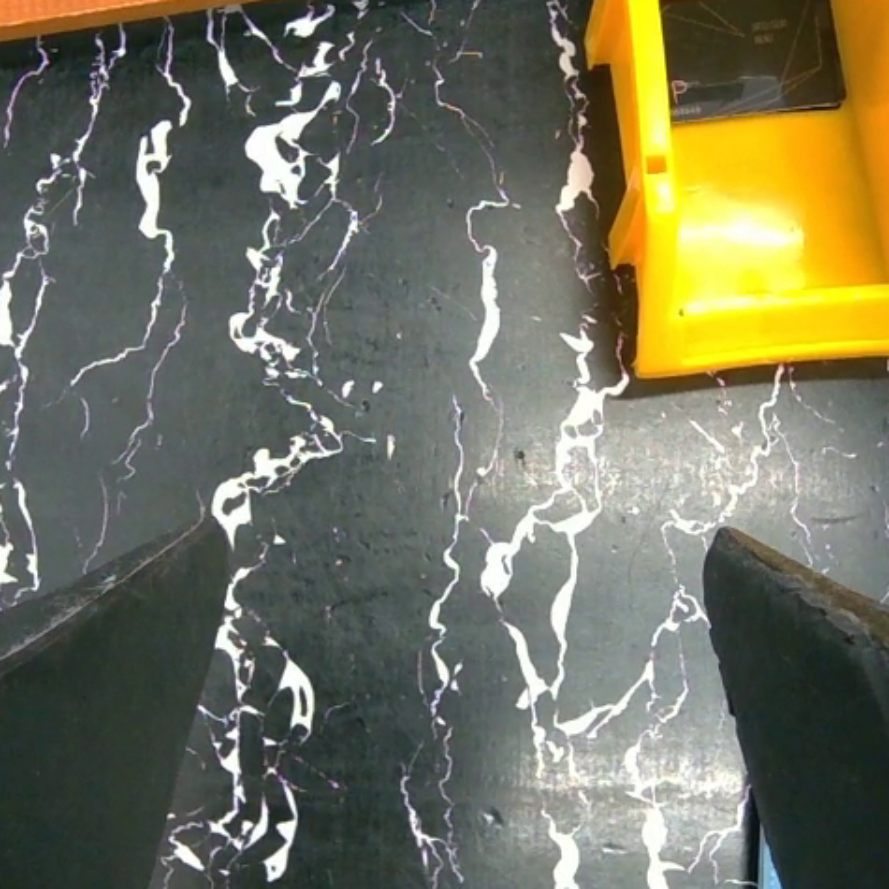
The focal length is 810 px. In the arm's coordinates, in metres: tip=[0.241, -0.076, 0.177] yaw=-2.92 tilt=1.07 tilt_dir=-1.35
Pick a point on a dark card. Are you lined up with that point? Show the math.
Dark card: pixel (751, 47)
Going straight down, the gripper lands at: (465, 574)
Error right in the picture ≈ 0.120 m
Error up in the picture ≈ 0.218 m
Picture right, in the arm's axes = (cos(yaw), sin(yaw)) = (cos(-2.92), sin(-2.92)) = (-0.976, -0.220)
Picture up, in the arm's axes = (-sin(yaw), cos(yaw)) = (0.220, -0.976)
Move = error right · picture right + error up · picture up = 0.120 · (-0.976, -0.220) + 0.218 · (0.220, -0.976) = (-0.069, -0.239) m
New position = tip + move = (0.241, -0.076) + (-0.069, -0.239) = (0.172, -0.315) m
Length of the move = √((-0.069)² + (-0.239)²) = 0.249 m
Lined up (within 0.02 m)? 0.249 ≥ 0.02, so no
